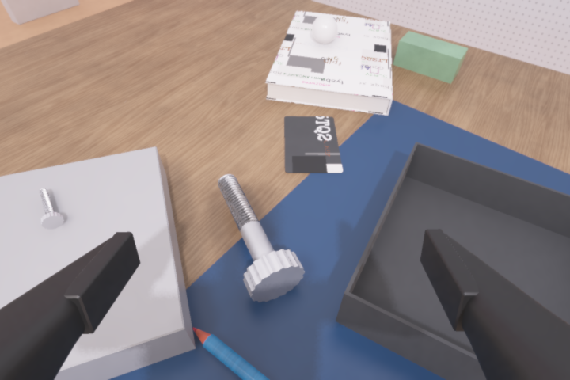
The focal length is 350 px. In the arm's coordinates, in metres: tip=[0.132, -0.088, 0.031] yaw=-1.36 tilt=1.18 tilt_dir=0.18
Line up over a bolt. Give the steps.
Bolt: pixel (271, 267)
Going straight down, the gripper lands at: (279, 347)
Gap right in the image ~ -0.006 m
Gap up in the image ~ 0.035 m
Image right, in the arm's axes = (cos(yaw), sin(yaw)) = (cos(-1.36), sin(-1.36)) = (0.209, -0.978)
Image up, in the arm's axes = (-sin(yaw), cos(yaw)) = (0.978, 0.209)
Move = gap right * image right + gap up * image up = -0.006 * (0.209, -0.978) + 0.035 * (0.978, 0.209) = (0.033, 0.013) m
New position = tip + move = (0.132, -0.088) + (0.033, 0.013) = (0.165, -0.075) m
Length of the move = sqrt(0.033**2 + 0.013**2) = 0.035 m
Lined up already (within 0.02 m)? 0.035 >= 0.02, so no
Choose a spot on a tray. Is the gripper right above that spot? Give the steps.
Tray: pixel (508, 237)
Going straight down, the gripper lands at: (279, 347)
Gap right in the image ~ 0.181 m
Gap up in the image ~ 0.085 m
Image right, in the arm's axes = (cos(yaw), sin(yaw)) = (cos(-1.36), sin(-1.36)) = (0.209, -0.978)
Image up, in the arm's axes = (-sin(yaw), cos(yaw)) = (0.978, 0.209)
Move = gap right * image right + gap up * image up = 0.181 * (0.209, -0.978) + 0.085 * (0.978, 0.209) = (0.121, -0.159) m
New position = tip + move = (0.132, -0.088) + (0.121, -0.159) = (0.253, -0.247) m
Length of the move = sqrt(0.121**2 + (-0.159)**2) = 0.200 m
Lined up (within 0.02 m)? 0.200 >= 0.02, so no
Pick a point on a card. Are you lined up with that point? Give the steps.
Card: pixel (311, 145)
Going straight down, the gripper lands at: (279, 347)
Gap right in the image ~ 0.024 m
Gap up in the image ~ 0.192 m
Image right, in the arm's axes = (cos(yaw), sin(yaw)) = (cos(-1.36), sin(-1.36)) = (0.209, -0.978)
Image up, in the arm's axes = (-sin(yaw), cos(yaw)) = (0.978, 0.209)
Move = gap right * image right + gap up * image up = 0.024 * (0.209, -0.978) + 0.192 * (0.978, 0.209) = (0.193, 0.017) m
New position = tip + move = (0.132, -0.088) + (0.193, 0.017) = (0.325, -0.071) m
Length of the move = sqrt(0.193**2 + 0.017**2) = 0.194 m
Lined up (within 0.02 m)? 0.194 >= 0.02, so no
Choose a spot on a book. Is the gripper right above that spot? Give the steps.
Book: pixel (335, 66)
Going straight down, the gripper lands at: (279, 347)
Gap right in the image ~ 0.054 m
Gap up in the image ~ 0.313 m
Image right, in the arm's axes = (cos(yaw), sin(yaw)) = (cos(-1.36), sin(-1.36)) = (0.209, -0.978)
Image up, in the arm's axes = (-sin(yaw), cos(yaw)) = (0.978, 0.209)
Move = gap right * image right + gap up * image up = 0.054 * (0.209, -0.978) + 0.313 * (0.978, 0.209) = (0.317, 0.013) m
New position = tip + move = (0.132, -0.088) + (0.317, 0.013) = (0.449, -0.075) m
Length of the move = sqrt(0.317**2 + 0.013**2) = 0.317 m
Lined up (within 0.02 m)? 0.317 >= 0.02, so no
